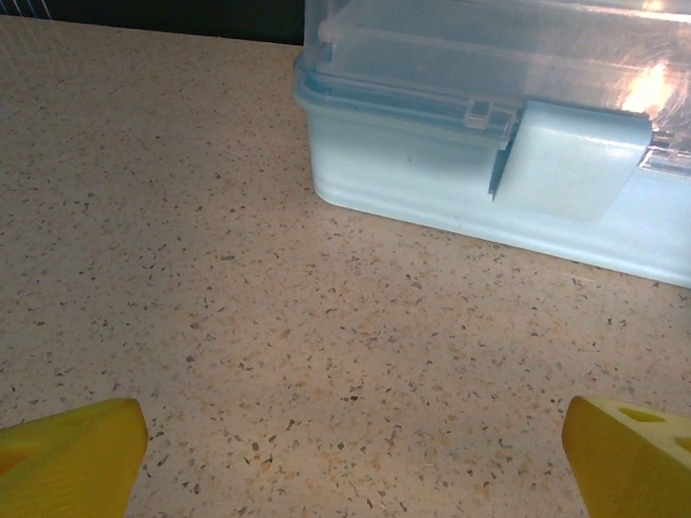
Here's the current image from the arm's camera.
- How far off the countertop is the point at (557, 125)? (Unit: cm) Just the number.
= 8.3
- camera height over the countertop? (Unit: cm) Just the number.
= 16.9
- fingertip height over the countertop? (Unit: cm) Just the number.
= 7.6
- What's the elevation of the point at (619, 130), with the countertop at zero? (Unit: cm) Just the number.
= 8.4
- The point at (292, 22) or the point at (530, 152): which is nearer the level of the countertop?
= point at (292, 22)
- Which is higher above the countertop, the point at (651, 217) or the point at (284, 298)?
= point at (651, 217)
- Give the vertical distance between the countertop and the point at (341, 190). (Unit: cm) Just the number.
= 1.6
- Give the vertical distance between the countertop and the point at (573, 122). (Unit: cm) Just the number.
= 8.4
